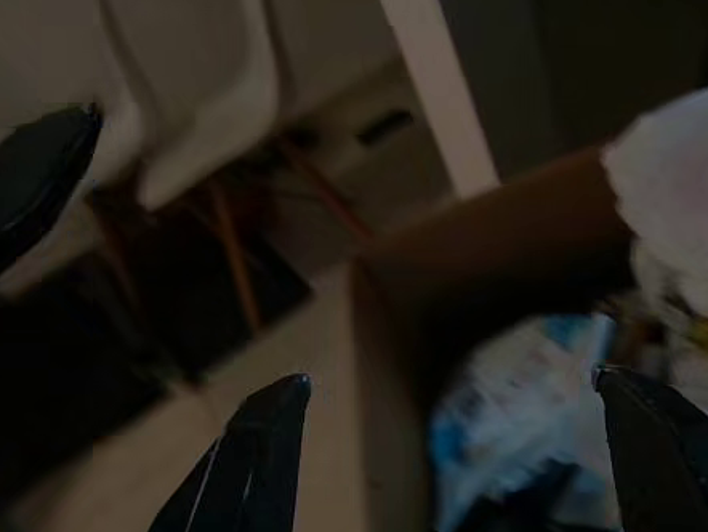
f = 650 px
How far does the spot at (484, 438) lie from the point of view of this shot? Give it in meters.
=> roughly 0.394 meters
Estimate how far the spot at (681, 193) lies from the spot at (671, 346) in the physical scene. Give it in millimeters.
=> roughly 95 millimeters
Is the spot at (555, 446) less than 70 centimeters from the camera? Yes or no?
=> yes
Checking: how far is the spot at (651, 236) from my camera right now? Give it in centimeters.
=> roughly 32.3 centimeters
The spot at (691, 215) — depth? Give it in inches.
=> roughly 12.0 inches
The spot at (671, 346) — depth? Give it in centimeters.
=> roughly 35.3 centimeters
